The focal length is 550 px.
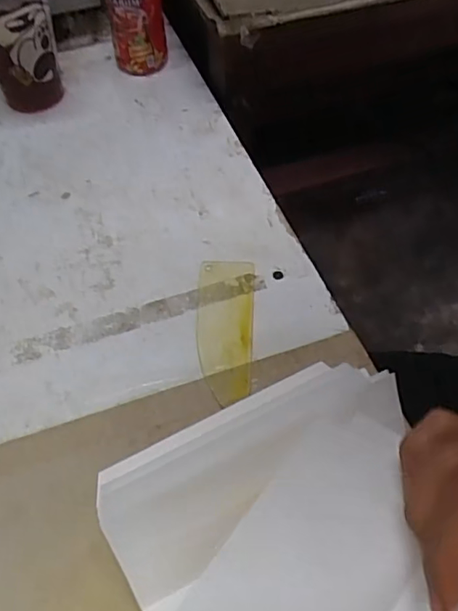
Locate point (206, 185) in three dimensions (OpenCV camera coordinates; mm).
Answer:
(-20, -105, 480)

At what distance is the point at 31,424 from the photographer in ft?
1.150

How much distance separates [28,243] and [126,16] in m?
0.264

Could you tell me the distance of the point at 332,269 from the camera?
1276mm

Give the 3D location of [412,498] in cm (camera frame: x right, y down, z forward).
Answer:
(7.5, 7.9, 22.6)

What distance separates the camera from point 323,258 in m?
1.278

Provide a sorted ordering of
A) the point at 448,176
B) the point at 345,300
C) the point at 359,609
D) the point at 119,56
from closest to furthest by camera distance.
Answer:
the point at 359,609, the point at 119,56, the point at 345,300, the point at 448,176

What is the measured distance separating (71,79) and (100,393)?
389mm

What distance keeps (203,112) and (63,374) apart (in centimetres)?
30.9

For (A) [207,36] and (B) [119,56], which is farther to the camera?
(B) [119,56]

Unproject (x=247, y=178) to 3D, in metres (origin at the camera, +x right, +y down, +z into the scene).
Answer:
(0.016, -0.113, 0.490)

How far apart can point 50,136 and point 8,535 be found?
1.236 ft

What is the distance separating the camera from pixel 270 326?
0.391 m

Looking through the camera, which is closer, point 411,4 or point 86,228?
point 86,228

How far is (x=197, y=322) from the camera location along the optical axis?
0.396 meters

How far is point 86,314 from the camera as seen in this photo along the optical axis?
0.402 metres

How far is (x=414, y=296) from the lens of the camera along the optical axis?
1.274 meters

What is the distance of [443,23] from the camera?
1.865 feet

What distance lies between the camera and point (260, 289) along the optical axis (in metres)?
0.414

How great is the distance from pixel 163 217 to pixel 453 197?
125.7 centimetres

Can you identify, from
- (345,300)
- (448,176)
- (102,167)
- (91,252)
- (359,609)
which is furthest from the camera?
(448,176)

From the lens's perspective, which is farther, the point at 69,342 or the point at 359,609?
the point at 69,342

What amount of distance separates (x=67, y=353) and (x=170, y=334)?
0.074 metres
